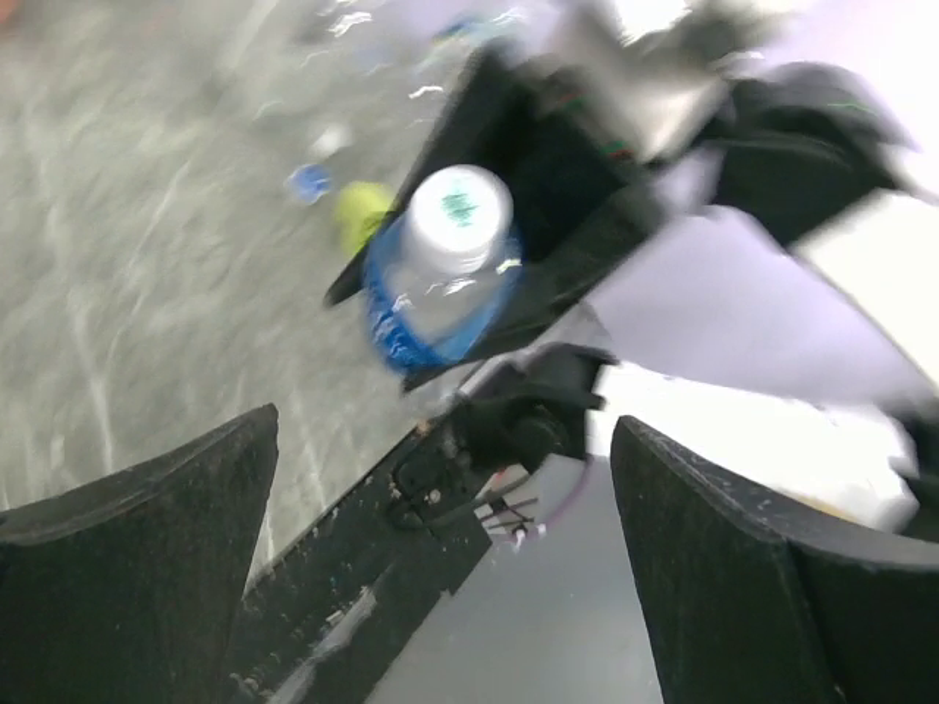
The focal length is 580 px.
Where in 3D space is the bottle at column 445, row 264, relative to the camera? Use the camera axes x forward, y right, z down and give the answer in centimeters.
[18.9, -0.7, -3.0]
